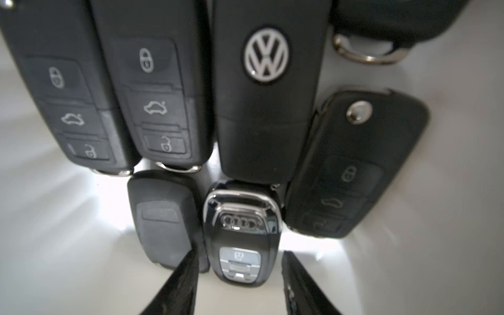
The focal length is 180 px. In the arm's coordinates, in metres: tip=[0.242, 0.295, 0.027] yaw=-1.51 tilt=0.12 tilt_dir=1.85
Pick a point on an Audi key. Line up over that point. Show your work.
Audi key: pixel (242, 232)
Going straight down, the gripper lands at: (243, 258)
Error right in the image: about -0.001 m
Error up in the image: about 0.020 m
Image right, in the arm's axes = (cos(yaw), sin(yaw)) = (cos(-1.51), sin(-1.51)) = (0.061, -0.998)
Image up, in the arm's axes = (-sin(yaw), cos(yaw)) = (0.998, 0.061)
Move = error right * image right + error up * image up = -0.001 * (0.061, -0.998) + 0.020 * (0.998, 0.061) = (0.020, 0.002) m
Target = tip + move = (0.242, 0.295) + (0.020, 0.002) = (0.262, 0.297) m
Length of the move = sqrt(0.020^2 + 0.002^2) = 0.02010 m
Already lined up (within 0.02 m)? 0.02010 >= 0.02, so no
